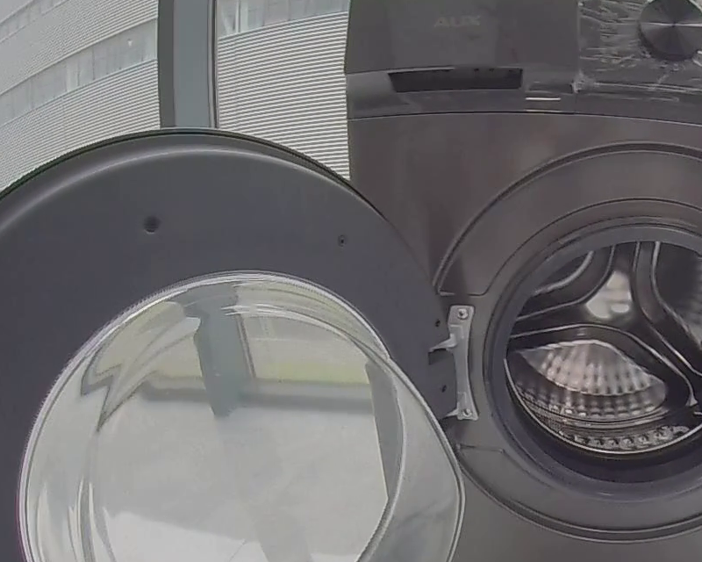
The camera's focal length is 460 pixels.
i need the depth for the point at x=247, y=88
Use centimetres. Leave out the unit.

135.3

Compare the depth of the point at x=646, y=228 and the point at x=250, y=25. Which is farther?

point at x=250, y=25

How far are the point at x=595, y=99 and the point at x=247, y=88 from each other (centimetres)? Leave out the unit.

118.6

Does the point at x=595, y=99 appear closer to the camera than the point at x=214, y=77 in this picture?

Yep

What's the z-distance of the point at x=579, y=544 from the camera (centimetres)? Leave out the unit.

45.0

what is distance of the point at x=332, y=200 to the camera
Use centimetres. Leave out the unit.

32.7

